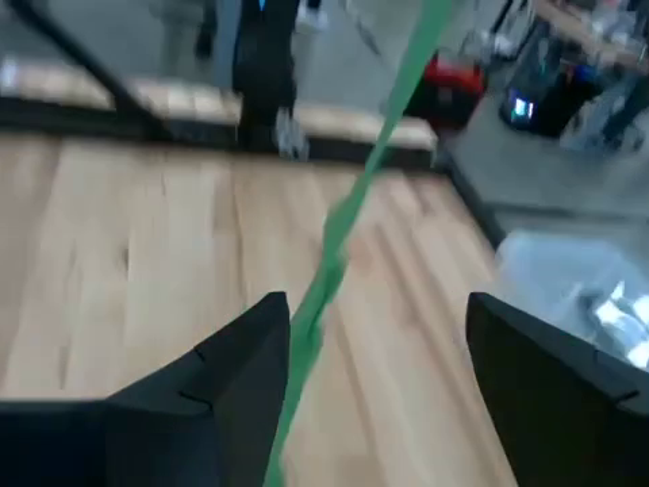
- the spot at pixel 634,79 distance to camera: 117.9 in
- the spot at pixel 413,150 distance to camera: 33.1 in
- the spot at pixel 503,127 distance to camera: 129.2 in
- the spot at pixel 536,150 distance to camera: 124.6 in
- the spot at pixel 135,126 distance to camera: 25.4 in
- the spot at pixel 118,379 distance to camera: 15.9 in
